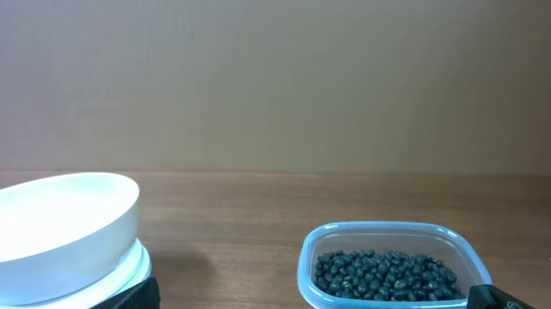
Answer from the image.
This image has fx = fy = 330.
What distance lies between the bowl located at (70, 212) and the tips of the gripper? approx. 41.1 cm
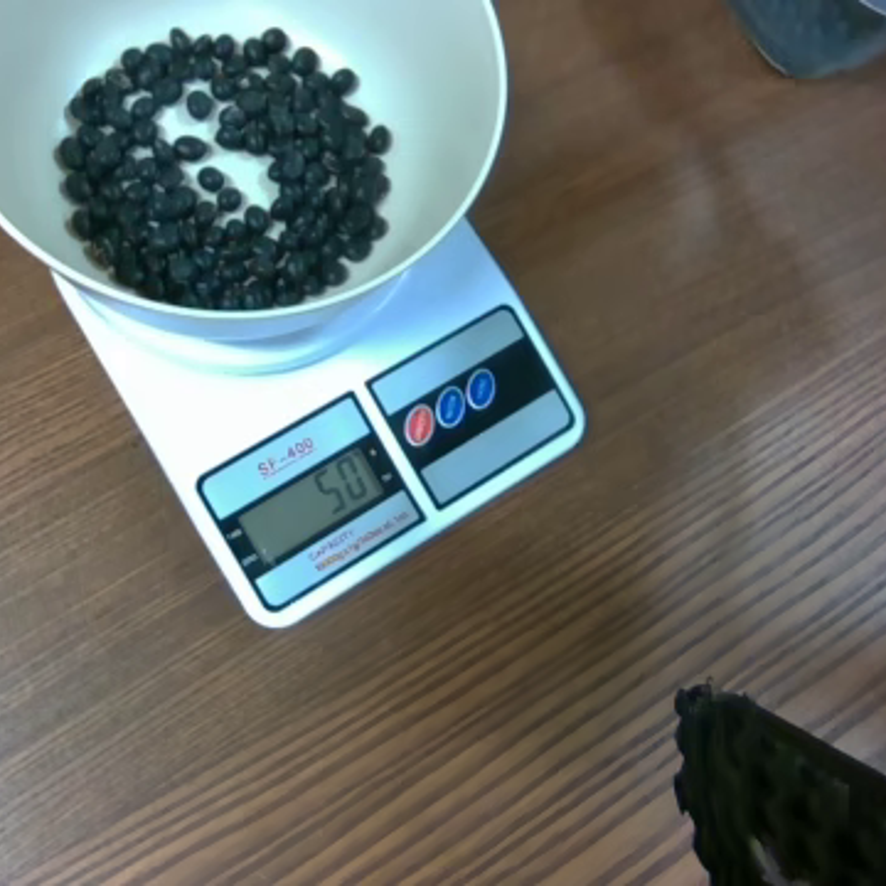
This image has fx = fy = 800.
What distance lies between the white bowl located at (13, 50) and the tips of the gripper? approx. 24.7 cm
